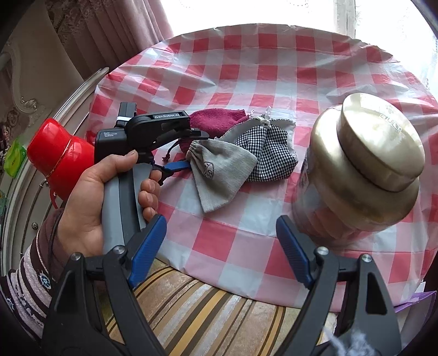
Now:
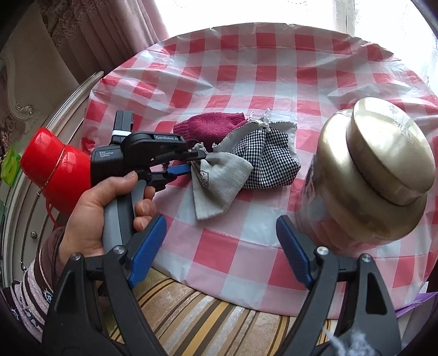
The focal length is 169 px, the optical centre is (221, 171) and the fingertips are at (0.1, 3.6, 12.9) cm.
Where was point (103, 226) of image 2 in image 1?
[103, 202]
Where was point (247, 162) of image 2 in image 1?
[252, 154]
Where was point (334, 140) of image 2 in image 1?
[326, 132]
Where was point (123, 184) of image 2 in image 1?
[124, 161]
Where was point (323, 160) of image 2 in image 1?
[315, 151]
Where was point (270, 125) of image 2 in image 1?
[271, 122]
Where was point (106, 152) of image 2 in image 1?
[110, 133]
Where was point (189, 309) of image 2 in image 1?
[187, 296]
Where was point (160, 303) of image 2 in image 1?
[158, 290]
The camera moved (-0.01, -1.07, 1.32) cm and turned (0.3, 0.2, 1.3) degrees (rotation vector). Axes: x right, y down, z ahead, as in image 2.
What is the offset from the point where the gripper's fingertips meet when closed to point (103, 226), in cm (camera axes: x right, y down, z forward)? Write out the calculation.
Same point in image 1: (103, 202)
Lens distortion: too large to triangulate
Depth ≈ 12.6 cm
Right of the camera ≈ -11.2 cm
Down from the camera ≈ 5.2 cm
Offset = (right, down, depth) - fingertips = (-11.2, 5.2, 12.6) - (0.1, 3.6, 12.9) = (-11.3, 1.6, -0.3) cm
Would the fingertips close on that exact spot? no
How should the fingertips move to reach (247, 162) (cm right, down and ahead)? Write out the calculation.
Same point in image 1: (252, 154)
Lens distortion: small
Corrected for the turn = (252, 154) rotated by (-0.3, -0.2, -1.3) degrees = (251, 154)
Shift in y = 154 - 162 = -8 px, too small to triangulate
Depth ≈ 23.0 cm
Right of the camera ≈ 3.7 cm
Down from the camera ≈ -1.3 cm
Offset = (right, down, depth) - fingertips = (3.7, -1.3, 23.0) - (0.1, 3.6, 12.9) = (3.6, -4.9, 10.1) cm
Would the fingertips close on that exact spot? no
